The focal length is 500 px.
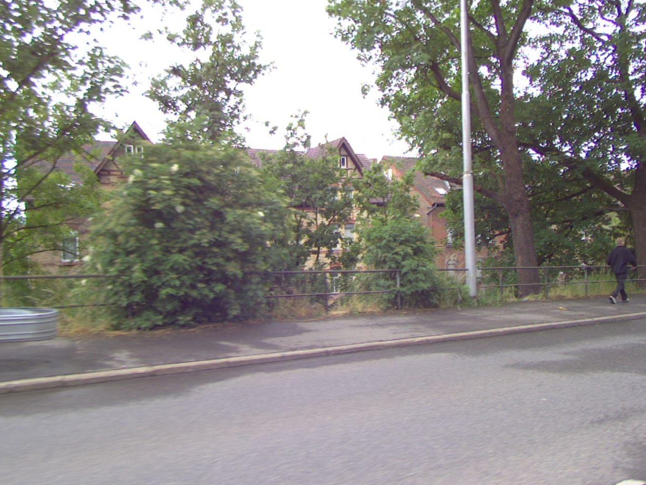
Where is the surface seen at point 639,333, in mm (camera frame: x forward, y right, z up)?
(9170, 5479, -1529)

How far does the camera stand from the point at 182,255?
8.42 m

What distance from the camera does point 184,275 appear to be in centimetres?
826

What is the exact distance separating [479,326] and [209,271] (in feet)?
16.7

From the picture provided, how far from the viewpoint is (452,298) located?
1280 cm

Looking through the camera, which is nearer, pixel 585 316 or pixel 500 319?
pixel 500 319

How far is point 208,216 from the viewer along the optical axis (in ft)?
29.9

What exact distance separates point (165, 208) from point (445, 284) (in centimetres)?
730

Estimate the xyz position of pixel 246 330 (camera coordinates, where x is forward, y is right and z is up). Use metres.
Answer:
(8.27, -1.28, -1.40)

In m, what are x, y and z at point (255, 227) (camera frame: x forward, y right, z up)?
(8.60, -1.17, 0.25)

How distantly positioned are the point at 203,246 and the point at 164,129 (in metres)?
2.04

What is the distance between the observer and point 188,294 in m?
8.66

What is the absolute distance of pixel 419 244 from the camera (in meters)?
12.2

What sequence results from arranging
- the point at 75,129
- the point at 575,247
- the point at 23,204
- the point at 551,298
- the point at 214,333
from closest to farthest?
the point at 214,333, the point at 75,129, the point at 551,298, the point at 23,204, the point at 575,247

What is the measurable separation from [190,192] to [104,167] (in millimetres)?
24946

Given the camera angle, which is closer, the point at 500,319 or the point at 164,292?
the point at 164,292

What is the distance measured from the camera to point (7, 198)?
15666 mm

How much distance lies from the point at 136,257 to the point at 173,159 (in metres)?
1.67

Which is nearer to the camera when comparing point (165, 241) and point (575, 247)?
point (165, 241)

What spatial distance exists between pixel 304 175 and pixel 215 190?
13.8 m

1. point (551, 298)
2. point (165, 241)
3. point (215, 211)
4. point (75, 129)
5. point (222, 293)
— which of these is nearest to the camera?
point (165, 241)

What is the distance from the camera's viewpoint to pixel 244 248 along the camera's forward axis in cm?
942

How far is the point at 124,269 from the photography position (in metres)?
8.05
